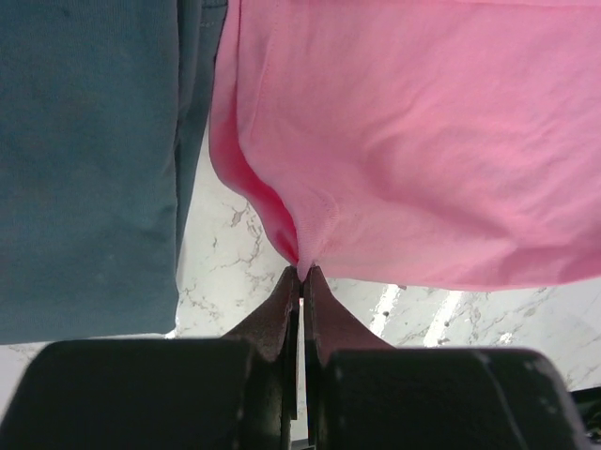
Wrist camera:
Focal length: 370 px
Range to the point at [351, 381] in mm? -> 32
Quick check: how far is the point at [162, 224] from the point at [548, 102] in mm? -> 237
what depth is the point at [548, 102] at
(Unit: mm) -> 224
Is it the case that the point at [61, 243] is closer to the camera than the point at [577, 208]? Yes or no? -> yes
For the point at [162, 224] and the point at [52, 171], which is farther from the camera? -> point at [162, 224]
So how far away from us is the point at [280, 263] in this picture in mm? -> 245
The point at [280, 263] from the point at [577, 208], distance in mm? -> 226
